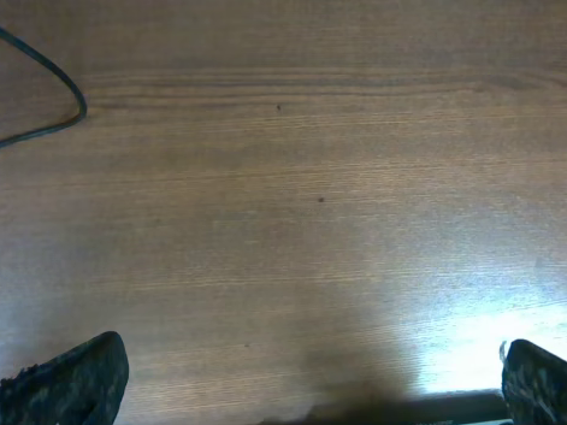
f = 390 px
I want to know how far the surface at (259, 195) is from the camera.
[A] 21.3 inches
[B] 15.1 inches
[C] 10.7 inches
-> B
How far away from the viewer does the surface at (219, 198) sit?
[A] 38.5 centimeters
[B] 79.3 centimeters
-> A
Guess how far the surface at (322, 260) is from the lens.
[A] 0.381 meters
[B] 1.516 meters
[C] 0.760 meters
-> A
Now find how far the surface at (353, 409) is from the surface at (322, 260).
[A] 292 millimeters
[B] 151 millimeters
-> B
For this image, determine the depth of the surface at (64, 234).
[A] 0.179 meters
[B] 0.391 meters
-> B
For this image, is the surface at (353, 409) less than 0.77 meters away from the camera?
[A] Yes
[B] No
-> A
